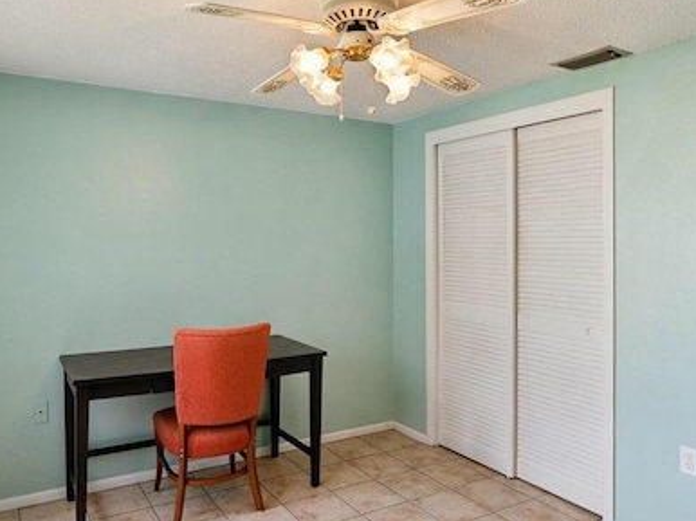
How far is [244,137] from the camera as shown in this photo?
3446 mm

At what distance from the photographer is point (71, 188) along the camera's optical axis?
9.44 feet

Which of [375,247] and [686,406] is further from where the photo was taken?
[375,247]

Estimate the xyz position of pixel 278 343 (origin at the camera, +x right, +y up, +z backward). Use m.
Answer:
(-0.45, -0.52, -3.44)

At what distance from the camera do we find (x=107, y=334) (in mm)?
3023

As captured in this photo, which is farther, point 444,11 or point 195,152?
point 195,152

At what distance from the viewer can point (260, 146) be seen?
11.5 feet

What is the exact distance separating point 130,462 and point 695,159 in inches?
128

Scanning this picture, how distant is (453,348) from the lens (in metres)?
3.77

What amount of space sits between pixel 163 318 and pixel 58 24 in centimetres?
173

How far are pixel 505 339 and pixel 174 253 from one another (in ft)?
6.79

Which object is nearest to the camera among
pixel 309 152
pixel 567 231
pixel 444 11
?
pixel 444 11

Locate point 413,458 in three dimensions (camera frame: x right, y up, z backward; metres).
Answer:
(0.41, -1.29, -3.67)

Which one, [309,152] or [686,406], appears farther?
[309,152]

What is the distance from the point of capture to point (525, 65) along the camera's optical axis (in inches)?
110

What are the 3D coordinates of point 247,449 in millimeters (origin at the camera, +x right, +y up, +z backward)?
(-535, -989, -2875)

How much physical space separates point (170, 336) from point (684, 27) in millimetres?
2965

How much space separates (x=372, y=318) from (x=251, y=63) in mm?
2127

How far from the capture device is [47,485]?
289cm

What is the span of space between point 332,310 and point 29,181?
2095 millimetres

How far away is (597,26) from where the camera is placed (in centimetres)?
229

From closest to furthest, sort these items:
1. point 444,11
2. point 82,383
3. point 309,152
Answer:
point 444,11
point 82,383
point 309,152

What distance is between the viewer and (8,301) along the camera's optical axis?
274 centimetres
